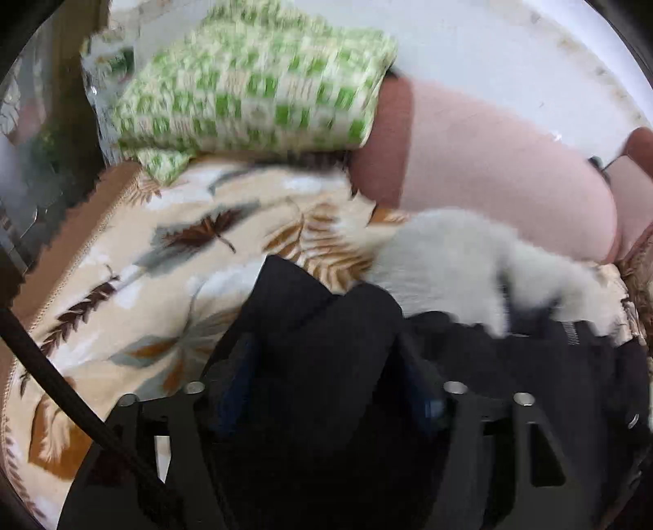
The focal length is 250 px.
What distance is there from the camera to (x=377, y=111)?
350 mm

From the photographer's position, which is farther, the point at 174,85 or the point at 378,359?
the point at 174,85

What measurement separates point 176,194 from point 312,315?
0.333m

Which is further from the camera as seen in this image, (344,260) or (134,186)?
(134,186)

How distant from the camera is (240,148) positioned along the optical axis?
13.98 inches

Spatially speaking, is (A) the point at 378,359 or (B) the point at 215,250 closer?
(A) the point at 378,359

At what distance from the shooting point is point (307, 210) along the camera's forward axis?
32.8 cm

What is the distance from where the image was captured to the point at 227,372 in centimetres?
8.0

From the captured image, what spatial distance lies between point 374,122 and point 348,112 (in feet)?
0.371

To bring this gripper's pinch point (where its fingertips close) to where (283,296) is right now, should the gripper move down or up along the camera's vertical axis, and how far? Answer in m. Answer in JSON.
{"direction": "up", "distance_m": 0.022}

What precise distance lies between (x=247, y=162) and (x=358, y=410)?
1.315 ft

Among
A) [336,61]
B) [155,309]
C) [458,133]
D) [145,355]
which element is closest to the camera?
[145,355]

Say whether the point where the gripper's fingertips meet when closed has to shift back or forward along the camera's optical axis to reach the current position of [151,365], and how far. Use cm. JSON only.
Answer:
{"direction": "forward", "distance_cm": 3.5}

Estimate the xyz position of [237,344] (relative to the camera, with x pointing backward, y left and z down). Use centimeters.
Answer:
(-9.9, 3.7, 3.0)

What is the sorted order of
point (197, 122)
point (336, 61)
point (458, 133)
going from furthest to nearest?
point (458, 133), point (197, 122), point (336, 61)

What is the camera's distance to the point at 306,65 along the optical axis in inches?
9.39

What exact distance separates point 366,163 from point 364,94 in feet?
0.455

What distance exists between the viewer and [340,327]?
0.363ft

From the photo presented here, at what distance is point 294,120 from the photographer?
284 mm

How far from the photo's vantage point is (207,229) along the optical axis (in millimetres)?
285

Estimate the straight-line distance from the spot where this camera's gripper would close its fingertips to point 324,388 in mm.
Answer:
39

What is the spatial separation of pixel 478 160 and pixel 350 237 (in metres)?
0.272

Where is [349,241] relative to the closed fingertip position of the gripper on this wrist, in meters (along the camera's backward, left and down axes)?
(-0.171, -0.030, -0.072)

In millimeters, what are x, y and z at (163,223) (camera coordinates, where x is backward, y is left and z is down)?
(-290, 221, -68)

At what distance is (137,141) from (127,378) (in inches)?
17.09

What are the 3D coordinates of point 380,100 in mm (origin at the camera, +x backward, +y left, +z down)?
(-350, -94, -294)

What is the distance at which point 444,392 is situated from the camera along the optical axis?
6.7cm
